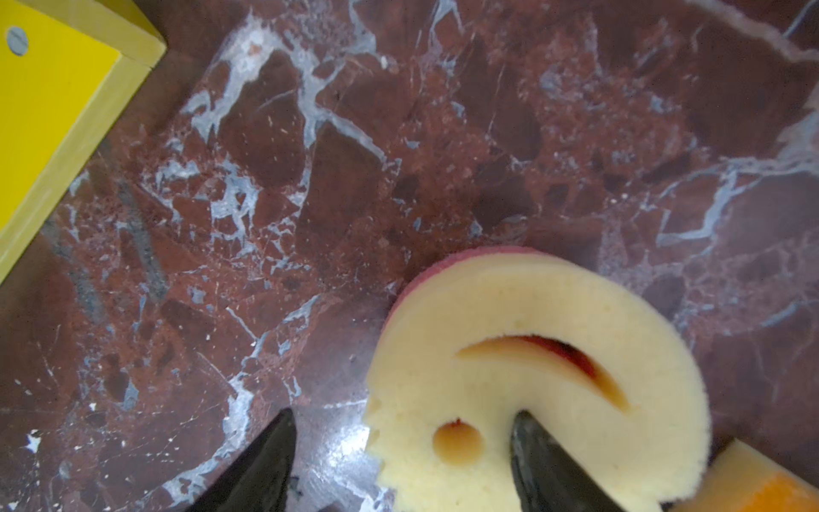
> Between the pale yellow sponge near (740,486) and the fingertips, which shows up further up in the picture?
In the picture, the fingertips appear further up.
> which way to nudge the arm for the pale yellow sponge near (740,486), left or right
To reach the pale yellow sponge near (740,486), the hand has to go right.
